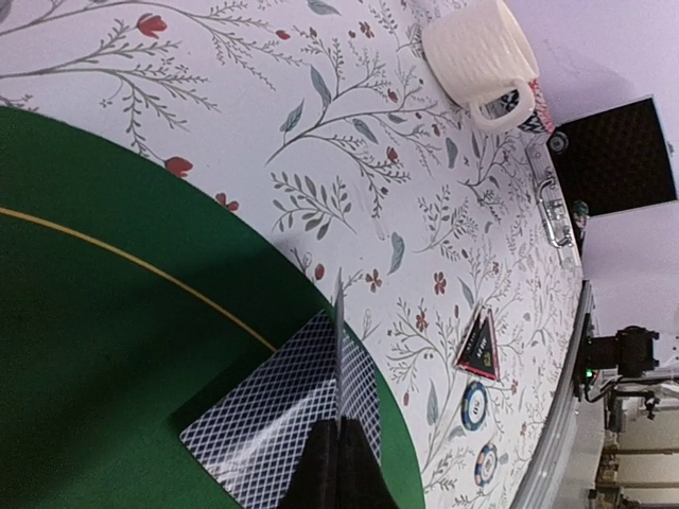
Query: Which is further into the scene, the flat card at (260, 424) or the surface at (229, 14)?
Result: The surface at (229, 14)
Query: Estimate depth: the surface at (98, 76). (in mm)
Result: Approximately 113 mm
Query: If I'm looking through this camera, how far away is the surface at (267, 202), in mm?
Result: Approximately 161 mm
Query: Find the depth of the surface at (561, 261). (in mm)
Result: Approximately 504 mm
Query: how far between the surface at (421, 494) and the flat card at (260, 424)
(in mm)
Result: Approximately 144 mm
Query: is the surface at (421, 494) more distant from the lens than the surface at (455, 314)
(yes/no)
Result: No
